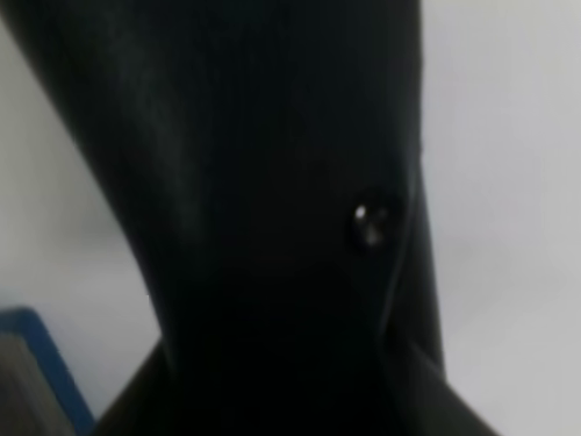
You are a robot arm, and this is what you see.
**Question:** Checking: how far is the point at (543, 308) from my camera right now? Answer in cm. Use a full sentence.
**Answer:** The point at (543, 308) sits 25.1 centimetres from the camera.

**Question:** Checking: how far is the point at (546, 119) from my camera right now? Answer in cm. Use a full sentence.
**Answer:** The point at (546, 119) sits 21.8 centimetres from the camera.

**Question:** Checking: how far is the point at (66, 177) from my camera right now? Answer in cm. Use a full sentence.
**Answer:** The point at (66, 177) sits 24.5 centimetres from the camera.

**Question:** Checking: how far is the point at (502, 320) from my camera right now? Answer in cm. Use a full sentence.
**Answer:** The point at (502, 320) sits 25.6 centimetres from the camera.

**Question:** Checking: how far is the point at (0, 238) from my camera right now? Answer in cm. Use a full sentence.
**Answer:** The point at (0, 238) sits 26.1 centimetres from the camera.

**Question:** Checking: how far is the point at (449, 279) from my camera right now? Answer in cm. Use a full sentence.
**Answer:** The point at (449, 279) sits 25.0 centimetres from the camera.

